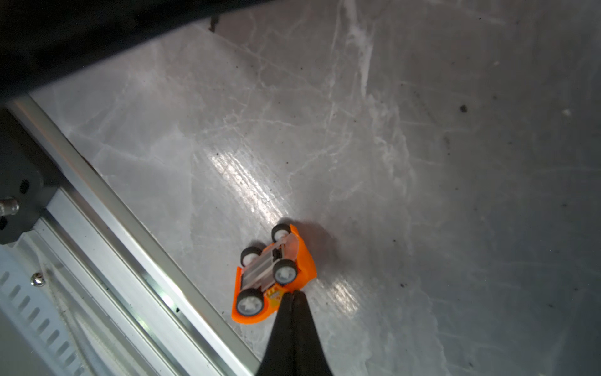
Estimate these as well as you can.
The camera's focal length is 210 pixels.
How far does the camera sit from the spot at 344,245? Maybe 11.6 centimeters.
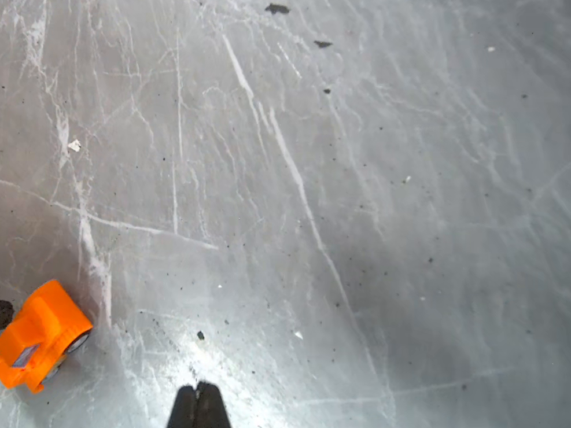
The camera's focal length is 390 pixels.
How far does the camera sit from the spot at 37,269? Maybe 18.2 centimeters.
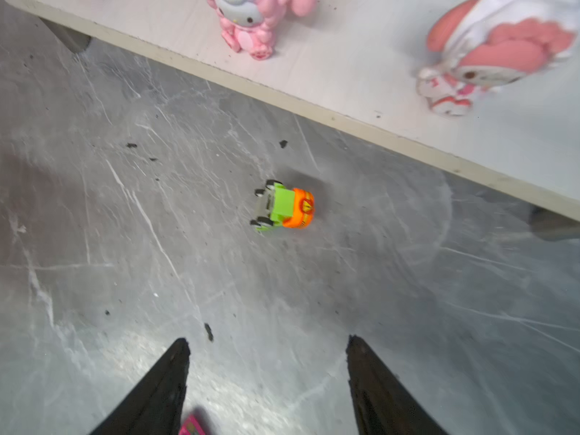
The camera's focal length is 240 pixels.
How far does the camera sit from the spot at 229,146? Maybe 21.7 centimeters.
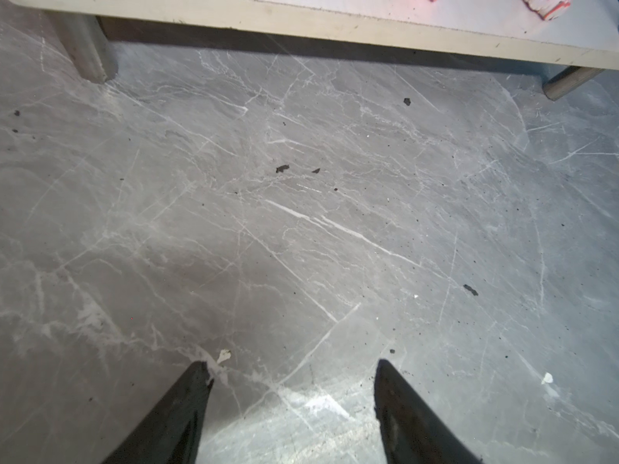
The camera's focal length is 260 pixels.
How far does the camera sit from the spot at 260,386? Maybe 14.6 centimeters.
